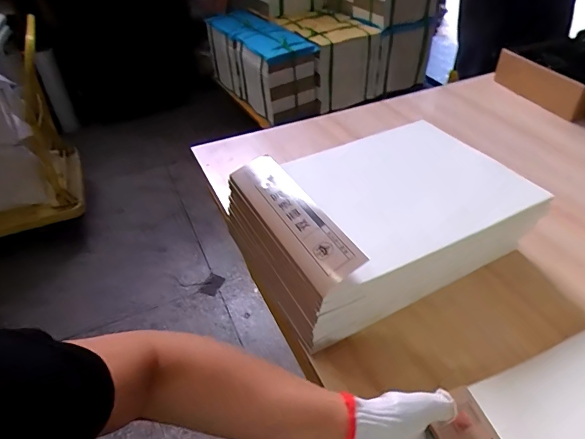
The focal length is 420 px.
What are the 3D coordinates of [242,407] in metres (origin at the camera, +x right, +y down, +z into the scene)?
(-0.043, 0.162, 0.361)

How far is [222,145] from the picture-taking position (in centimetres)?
92.9

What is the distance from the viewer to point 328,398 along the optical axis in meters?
0.373

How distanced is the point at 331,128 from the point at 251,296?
85.2 cm

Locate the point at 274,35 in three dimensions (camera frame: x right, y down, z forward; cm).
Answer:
(-9.5, -98.5, 224.0)

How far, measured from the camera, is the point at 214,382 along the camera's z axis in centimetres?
35.9

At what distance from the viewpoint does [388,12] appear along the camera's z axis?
7.089 ft

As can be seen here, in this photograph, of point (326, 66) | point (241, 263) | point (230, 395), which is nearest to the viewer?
point (230, 395)

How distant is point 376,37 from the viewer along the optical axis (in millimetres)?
2087

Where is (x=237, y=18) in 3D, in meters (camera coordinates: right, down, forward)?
(-0.287, -1.036, 2.160)

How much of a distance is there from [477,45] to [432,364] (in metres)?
1.019

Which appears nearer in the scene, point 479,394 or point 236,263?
point 479,394

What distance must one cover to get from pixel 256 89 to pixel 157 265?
1089 millimetres

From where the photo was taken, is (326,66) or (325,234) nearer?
(325,234)

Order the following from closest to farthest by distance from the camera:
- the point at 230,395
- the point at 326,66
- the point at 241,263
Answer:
1. the point at 230,395
2. the point at 241,263
3. the point at 326,66

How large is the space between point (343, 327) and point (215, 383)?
0.204m

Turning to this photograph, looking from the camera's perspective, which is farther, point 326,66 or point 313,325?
point 326,66

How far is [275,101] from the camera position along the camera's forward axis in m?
2.136

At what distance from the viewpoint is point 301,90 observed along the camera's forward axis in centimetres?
210.4

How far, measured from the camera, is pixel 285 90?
2.086 meters

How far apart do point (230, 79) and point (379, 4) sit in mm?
866

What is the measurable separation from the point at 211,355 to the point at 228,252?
1494 millimetres

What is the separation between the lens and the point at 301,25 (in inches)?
88.87
